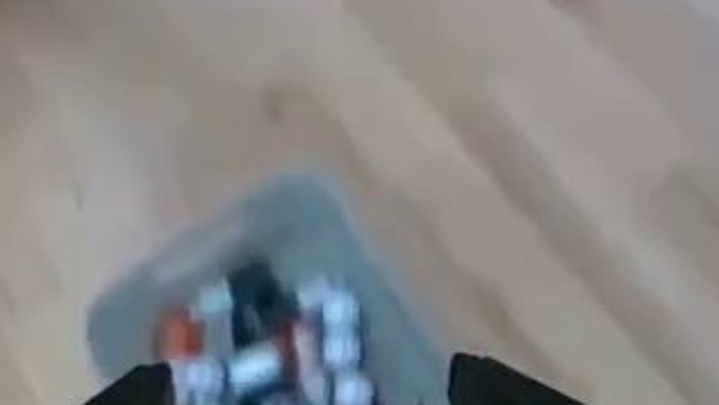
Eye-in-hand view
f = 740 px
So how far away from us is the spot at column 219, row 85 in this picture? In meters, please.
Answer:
The depth is 0.449 m.
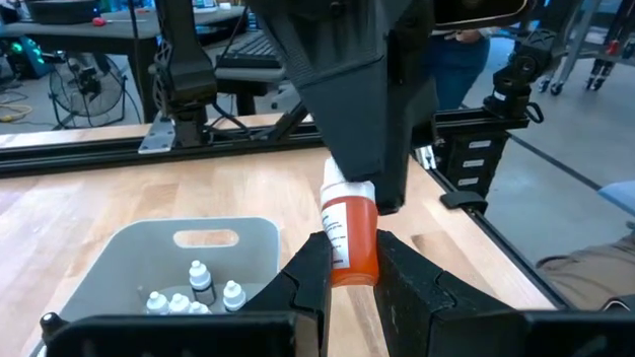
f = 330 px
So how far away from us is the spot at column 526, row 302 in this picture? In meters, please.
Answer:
The depth is 0.306 m.
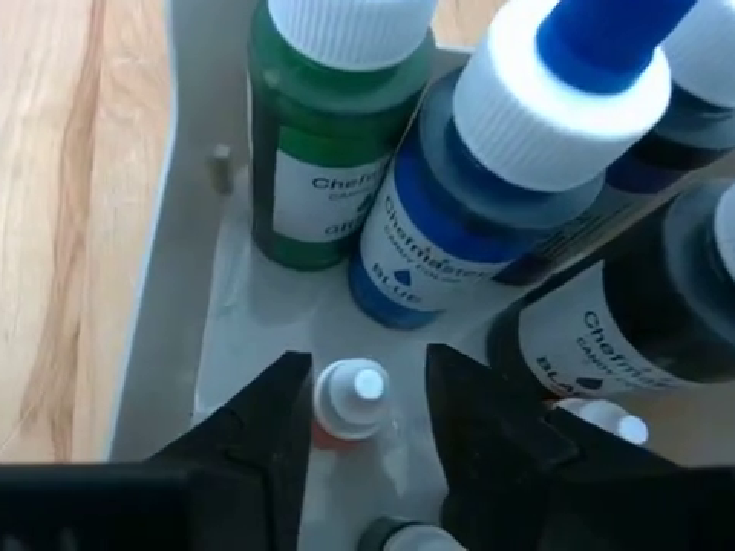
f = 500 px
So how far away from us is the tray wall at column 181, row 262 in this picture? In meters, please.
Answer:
The depth is 0.115 m.
